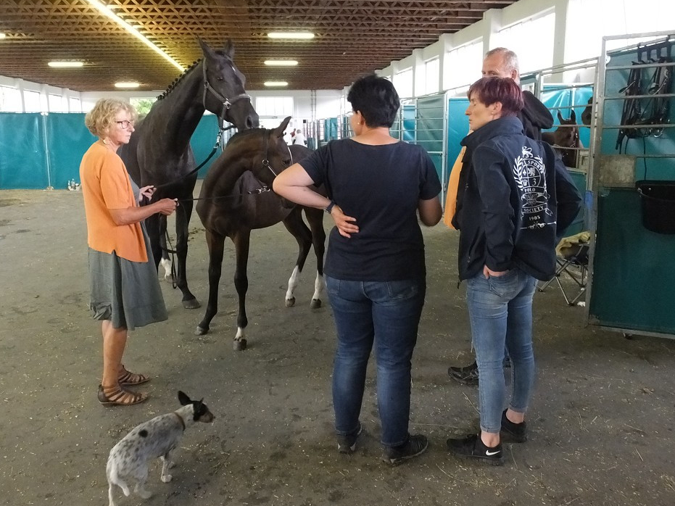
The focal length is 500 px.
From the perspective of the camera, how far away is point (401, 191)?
78.1 inches

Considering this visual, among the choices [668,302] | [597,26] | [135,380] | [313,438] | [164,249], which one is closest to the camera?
[313,438]

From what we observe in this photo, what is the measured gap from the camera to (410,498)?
2.14 meters

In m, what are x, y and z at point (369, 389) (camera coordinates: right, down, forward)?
(0.19, 0.83, 3.09)

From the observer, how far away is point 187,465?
2338mm

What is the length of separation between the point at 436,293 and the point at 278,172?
2261 millimetres

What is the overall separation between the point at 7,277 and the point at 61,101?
98.3 ft

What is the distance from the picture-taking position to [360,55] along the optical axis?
1903 cm

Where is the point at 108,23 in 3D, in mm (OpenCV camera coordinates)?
(-6119, -6126, 13132)

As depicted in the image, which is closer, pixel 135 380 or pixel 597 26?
pixel 135 380

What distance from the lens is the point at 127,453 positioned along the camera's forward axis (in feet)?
6.61

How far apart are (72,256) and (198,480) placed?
514cm

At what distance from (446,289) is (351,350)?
300cm

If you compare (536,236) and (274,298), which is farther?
(274,298)

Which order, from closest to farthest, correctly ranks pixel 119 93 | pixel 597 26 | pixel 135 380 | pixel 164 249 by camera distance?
pixel 135 380, pixel 164 249, pixel 597 26, pixel 119 93

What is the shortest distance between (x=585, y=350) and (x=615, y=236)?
0.88 m

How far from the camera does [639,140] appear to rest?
12.7 ft

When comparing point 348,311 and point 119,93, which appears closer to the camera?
point 348,311

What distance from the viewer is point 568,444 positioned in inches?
100

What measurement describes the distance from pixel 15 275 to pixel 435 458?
17.0 ft

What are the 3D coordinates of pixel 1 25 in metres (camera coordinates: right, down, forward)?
(-9.15, -6.21, 13.28)

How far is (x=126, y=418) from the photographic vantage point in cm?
274

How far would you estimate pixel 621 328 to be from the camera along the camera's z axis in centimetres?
389
